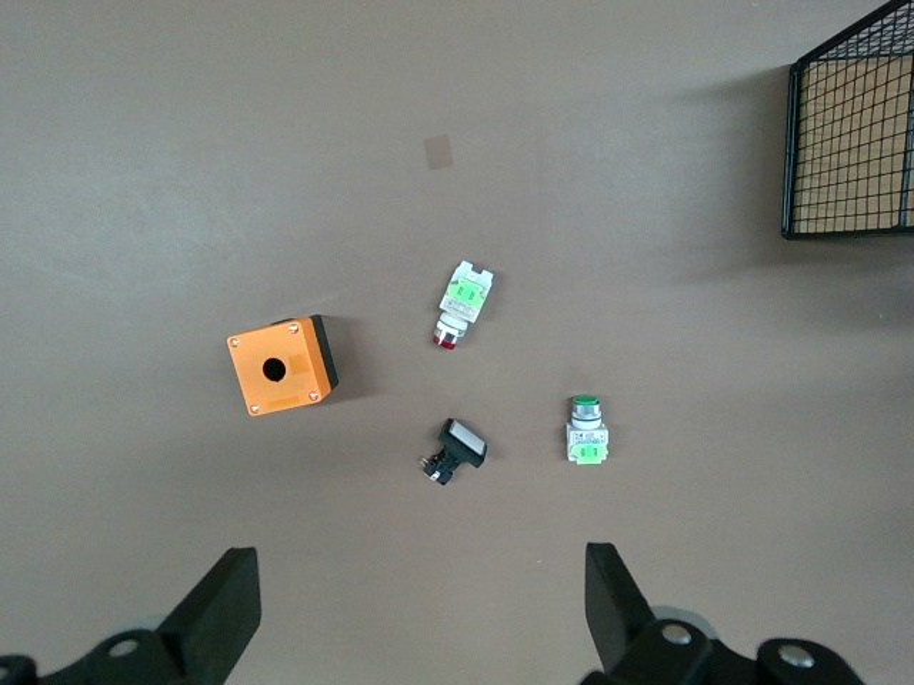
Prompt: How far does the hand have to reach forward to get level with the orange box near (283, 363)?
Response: 34.1 centimetres more.

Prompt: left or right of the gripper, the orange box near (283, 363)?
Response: Left, that's it.

